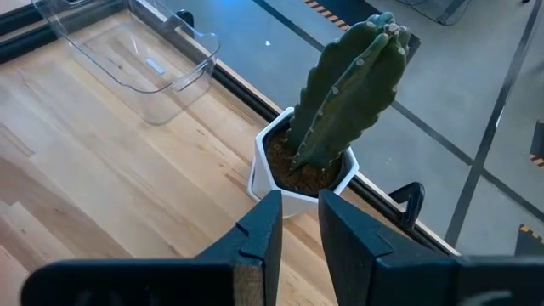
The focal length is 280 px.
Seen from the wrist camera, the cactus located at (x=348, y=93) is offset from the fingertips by 4.6 centimeters right.
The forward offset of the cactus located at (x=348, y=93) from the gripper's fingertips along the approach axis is 12.4 centimeters.
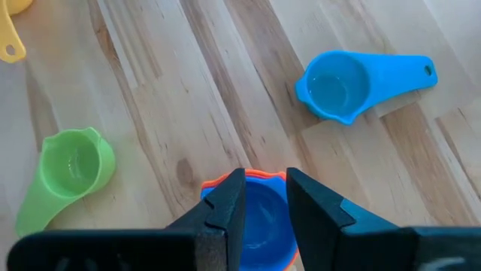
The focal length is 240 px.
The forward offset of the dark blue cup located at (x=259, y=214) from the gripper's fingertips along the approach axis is 7.9 centimeters.
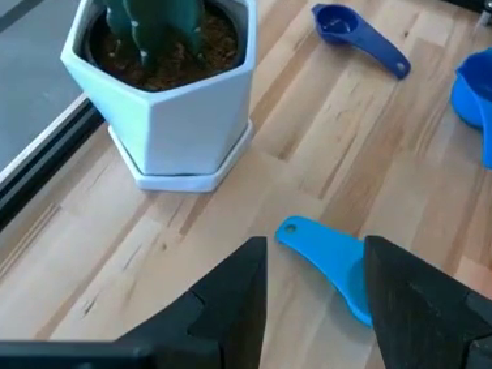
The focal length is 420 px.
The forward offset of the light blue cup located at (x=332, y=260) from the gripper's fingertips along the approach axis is 20.0 centimeters.
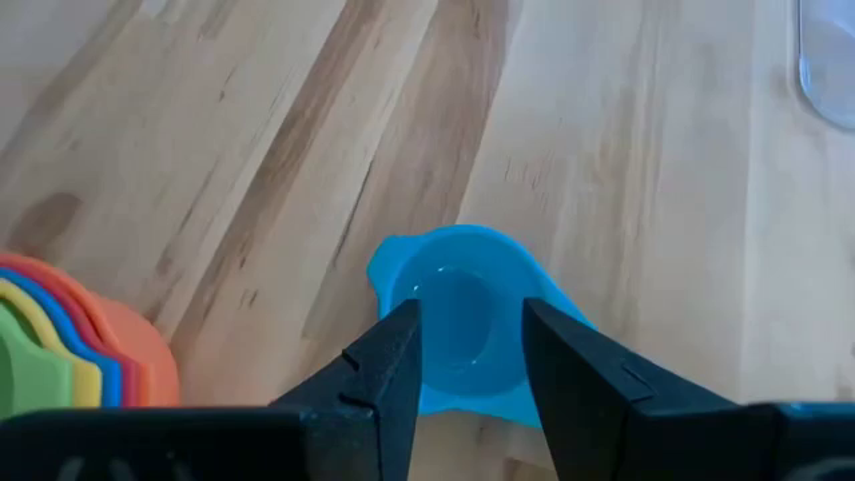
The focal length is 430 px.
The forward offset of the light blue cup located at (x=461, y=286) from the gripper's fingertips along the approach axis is 5.8 centimeters.
